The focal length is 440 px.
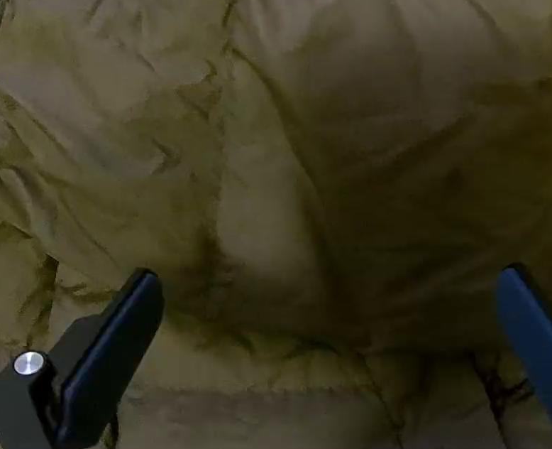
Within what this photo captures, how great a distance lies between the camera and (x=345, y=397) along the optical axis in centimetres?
14.8

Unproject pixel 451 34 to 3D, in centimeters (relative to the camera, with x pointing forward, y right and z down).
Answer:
(12.4, 5.7, -6.1)

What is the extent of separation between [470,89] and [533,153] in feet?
0.107

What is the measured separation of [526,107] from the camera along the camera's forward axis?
0.124 meters

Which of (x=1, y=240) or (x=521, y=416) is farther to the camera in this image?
(x=1, y=240)

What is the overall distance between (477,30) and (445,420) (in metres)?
0.139

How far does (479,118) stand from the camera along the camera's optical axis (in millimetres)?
127

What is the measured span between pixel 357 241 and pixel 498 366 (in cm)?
7.2

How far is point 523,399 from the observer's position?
0.438 feet

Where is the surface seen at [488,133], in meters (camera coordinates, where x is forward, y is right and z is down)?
(0.128, 0.069, -0.028)

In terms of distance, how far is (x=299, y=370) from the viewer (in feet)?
0.504

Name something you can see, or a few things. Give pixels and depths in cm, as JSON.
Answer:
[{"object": "olive puffer jacket", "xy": [338, 78], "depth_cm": 13.1}]

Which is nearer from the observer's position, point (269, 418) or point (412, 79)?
point (412, 79)

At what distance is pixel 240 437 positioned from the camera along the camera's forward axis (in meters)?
0.152

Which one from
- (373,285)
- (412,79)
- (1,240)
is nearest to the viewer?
(412,79)

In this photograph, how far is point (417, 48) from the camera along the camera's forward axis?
0.126 m

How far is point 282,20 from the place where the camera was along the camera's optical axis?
13.2 centimetres

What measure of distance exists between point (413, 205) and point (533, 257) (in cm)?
5.1
